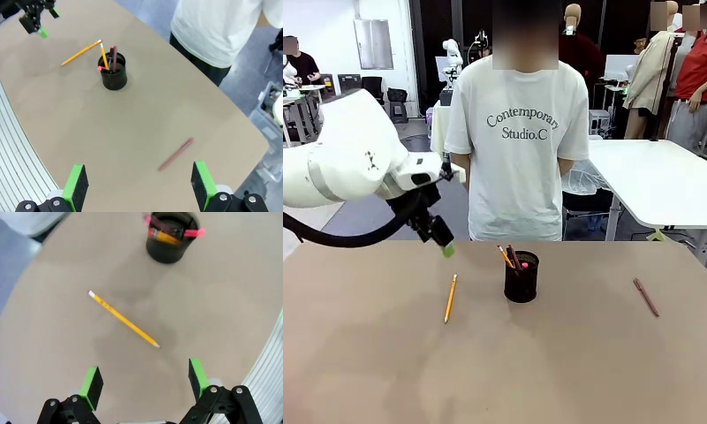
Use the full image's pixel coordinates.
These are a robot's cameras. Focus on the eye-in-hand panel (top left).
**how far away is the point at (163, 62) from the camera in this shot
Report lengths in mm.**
Roughly 687 millimeters.

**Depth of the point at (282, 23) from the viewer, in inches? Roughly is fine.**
It's 21 inches away.

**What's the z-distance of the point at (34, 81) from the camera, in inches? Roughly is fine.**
Roughly 26 inches from the viewpoint.

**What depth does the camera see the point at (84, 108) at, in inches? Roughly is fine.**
Close to 24 inches.

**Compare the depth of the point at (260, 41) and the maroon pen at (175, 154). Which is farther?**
I'd go with the point at (260, 41).

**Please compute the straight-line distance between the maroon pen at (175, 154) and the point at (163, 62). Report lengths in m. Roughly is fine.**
About 0.32 meters, straight-line.

